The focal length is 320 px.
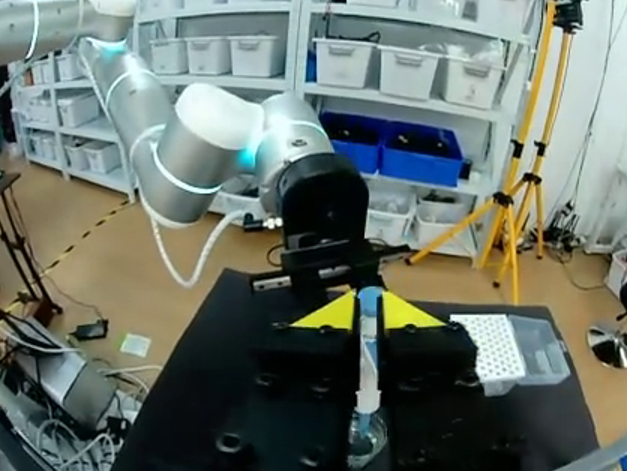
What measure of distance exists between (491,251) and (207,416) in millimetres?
2037

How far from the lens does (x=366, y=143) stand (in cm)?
168.5

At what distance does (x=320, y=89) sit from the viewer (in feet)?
4.726

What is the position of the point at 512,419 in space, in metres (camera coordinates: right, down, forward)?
(0.275, 0.299, 0.351)

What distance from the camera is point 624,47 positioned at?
109.1cm

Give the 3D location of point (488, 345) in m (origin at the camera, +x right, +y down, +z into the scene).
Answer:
(0.252, 0.179, 0.407)

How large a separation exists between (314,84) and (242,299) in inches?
48.68

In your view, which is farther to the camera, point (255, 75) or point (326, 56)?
point (255, 75)

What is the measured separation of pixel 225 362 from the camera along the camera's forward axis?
0.469m

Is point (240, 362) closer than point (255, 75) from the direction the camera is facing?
Yes

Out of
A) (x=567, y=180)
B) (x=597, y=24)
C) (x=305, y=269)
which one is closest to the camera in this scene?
(x=305, y=269)

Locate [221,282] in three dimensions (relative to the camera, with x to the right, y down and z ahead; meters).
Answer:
(-0.188, 0.099, 0.621)

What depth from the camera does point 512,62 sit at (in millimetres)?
1348

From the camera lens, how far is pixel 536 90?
3.433 ft

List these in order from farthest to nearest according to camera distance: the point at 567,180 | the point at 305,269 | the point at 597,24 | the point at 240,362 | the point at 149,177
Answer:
the point at 567,180 > the point at 597,24 > the point at 240,362 > the point at 149,177 > the point at 305,269

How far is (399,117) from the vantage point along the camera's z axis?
1.935m

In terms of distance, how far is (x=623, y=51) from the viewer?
1116 mm

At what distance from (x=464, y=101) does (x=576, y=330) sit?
1441 millimetres

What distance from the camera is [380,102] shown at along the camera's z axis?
1918 mm

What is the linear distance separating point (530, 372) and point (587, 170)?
2.272 meters

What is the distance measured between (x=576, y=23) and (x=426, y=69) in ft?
2.920

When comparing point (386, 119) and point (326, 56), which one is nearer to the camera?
point (326, 56)

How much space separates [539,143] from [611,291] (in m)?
1.238
